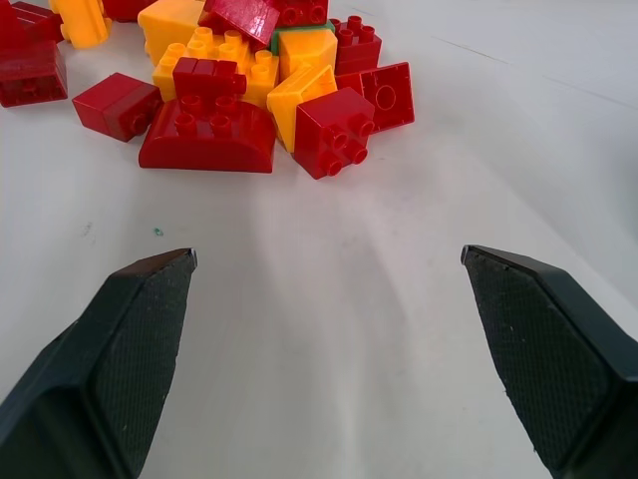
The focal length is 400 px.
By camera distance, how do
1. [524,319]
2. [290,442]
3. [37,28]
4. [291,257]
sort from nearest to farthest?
[524,319] < [290,442] < [291,257] < [37,28]

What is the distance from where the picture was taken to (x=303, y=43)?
195 millimetres

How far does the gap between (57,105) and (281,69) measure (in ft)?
0.394

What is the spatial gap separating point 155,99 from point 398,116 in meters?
0.123

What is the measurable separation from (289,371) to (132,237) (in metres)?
0.082

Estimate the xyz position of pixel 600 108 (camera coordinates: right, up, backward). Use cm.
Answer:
(18.4, 8.4, -24.9)

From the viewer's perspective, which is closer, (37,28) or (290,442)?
(290,442)

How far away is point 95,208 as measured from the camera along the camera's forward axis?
0.163 meters

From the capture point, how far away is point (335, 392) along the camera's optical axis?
0.414 ft

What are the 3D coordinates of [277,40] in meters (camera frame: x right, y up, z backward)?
(-0.019, 0.102, -0.201)

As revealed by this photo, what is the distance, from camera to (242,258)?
0.511 feet

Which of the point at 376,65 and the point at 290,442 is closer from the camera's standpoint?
the point at 290,442

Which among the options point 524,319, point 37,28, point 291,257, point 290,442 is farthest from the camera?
point 37,28

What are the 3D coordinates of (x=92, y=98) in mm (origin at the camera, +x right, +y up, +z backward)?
(-103, 66, -182)

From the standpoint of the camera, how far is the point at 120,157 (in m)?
0.184

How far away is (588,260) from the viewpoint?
16.9cm

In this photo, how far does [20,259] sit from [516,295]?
16.3 cm

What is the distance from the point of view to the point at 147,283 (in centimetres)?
7.4

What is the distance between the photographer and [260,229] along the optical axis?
0.167 m

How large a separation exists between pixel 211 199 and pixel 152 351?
111 mm

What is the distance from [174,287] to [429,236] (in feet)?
0.376

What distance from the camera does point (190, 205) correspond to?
0.566 feet

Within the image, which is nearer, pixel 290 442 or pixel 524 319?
pixel 524 319
